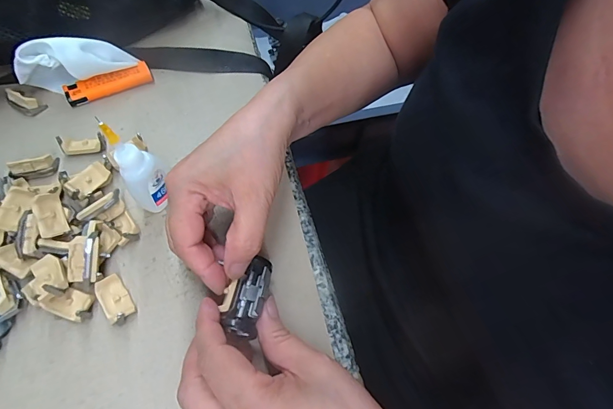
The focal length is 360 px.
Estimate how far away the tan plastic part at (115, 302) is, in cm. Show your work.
Opposite edges: (104, 277), (124, 318)
Physical size ≈ 3.2 cm
Apparent size = sqrt((124 - 104)^2 + (318 - 277)^2) = 46 px
Depth = focal length * physical size / apparent size = 360 * 3.2 / 46 = 25.0 cm
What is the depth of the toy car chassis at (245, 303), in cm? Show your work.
Opposite edges: (260, 255), (234, 338)
Physical size ≈ 5.5 cm
Apparent size = sqrt((260 - 234)^2 + (338 - 255)^2) = 87 px
Depth = focal length * physical size / apparent size = 360 * 5.5 / 87 = 22.8 cm
